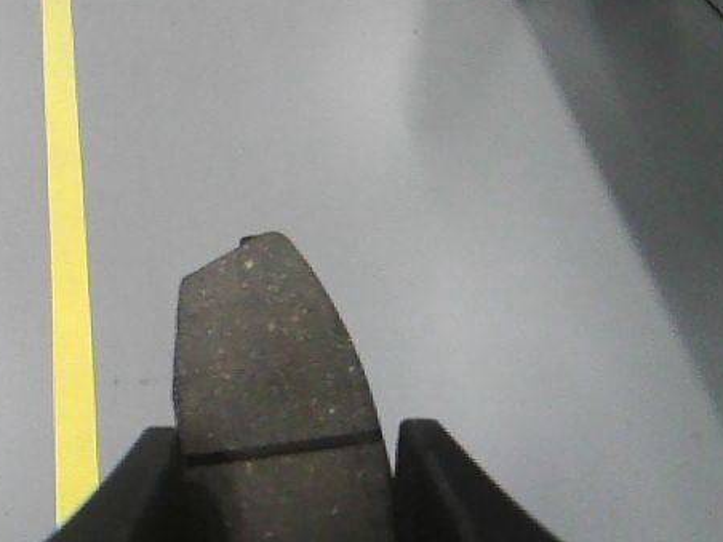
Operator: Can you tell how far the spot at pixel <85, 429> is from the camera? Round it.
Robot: Depth: 104 centimeters.
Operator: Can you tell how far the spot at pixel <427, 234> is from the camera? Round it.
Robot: Depth: 138 centimeters.
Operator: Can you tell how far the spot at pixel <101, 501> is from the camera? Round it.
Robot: Depth: 9 centimeters.
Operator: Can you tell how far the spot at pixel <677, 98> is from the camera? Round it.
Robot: Depth: 175 centimeters.
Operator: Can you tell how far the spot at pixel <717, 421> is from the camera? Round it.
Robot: Depth: 131 centimeters.
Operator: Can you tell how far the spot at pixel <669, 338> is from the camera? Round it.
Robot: Depth: 138 centimeters.
